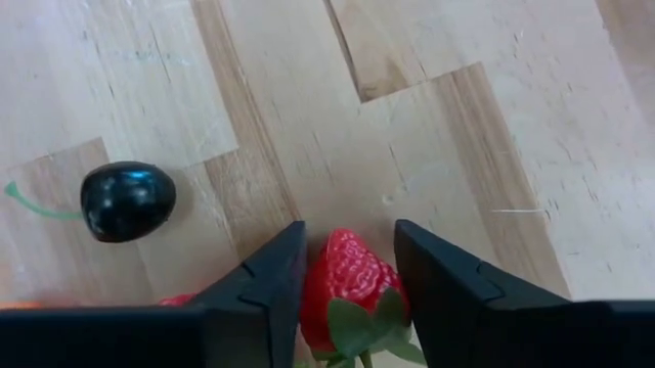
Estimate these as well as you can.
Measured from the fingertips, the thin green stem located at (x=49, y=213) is 0.106 meters away.
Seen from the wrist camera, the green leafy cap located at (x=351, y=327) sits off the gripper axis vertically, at 0.012 meters down.
